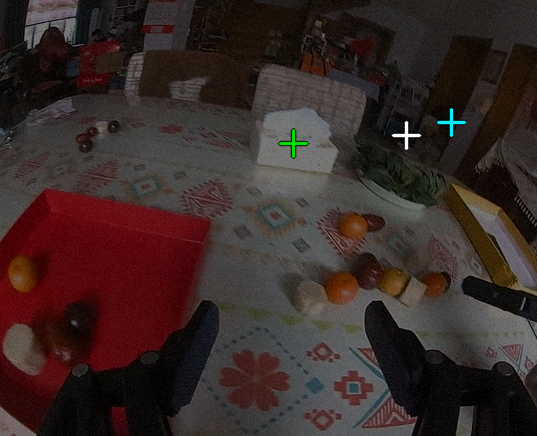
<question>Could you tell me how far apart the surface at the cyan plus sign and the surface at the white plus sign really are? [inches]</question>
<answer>Roughly 31.6 inches</answer>
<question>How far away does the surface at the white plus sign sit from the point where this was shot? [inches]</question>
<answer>Roughly 132.9 inches</answer>
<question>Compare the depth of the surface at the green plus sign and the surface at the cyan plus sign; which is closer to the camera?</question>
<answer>The surface at the green plus sign</answer>
